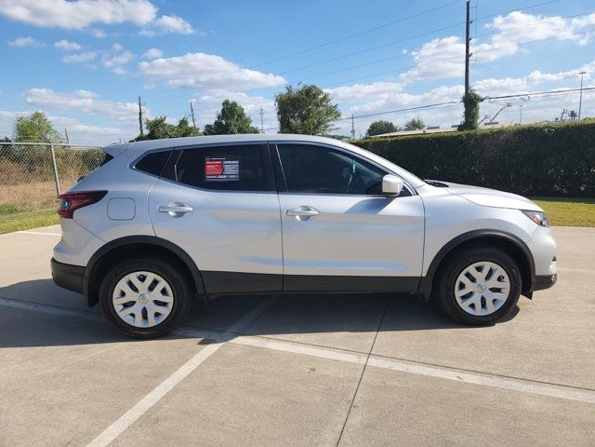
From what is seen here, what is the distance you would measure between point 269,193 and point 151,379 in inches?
68.9

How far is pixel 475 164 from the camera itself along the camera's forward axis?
1502 centimetres

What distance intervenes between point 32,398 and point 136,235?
1.41m

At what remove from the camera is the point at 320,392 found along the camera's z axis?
297 cm

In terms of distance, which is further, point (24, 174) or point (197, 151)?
point (24, 174)

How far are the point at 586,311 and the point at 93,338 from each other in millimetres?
4695

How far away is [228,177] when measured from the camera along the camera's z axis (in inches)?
153

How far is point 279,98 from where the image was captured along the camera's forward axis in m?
43.8

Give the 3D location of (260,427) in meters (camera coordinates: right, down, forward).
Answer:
(-0.22, 1.22, 2.60)

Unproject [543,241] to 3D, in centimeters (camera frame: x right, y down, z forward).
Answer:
(221, 16, 391)

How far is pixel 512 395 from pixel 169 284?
2.79 m

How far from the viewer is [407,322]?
4.11 meters

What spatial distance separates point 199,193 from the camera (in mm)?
3830

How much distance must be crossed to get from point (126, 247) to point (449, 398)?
286 centimetres

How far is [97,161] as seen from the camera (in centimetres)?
1495

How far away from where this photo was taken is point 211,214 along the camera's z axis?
3.77 metres

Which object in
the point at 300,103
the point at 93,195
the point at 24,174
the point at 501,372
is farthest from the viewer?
the point at 300,103

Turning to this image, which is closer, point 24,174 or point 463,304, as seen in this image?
point 463,304

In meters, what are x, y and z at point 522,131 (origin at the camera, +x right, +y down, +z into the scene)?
(7.16, -2.92, 13.85)

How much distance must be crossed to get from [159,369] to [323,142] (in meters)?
2.36

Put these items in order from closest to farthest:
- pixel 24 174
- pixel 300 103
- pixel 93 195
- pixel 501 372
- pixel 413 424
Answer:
pixel 413 424 → pixel 501 372 → pixel 93 195 → pixel 24 174 → pixel 300 103

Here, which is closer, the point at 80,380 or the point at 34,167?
the point at 80,380

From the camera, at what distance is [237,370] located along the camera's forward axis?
3285 millimetres
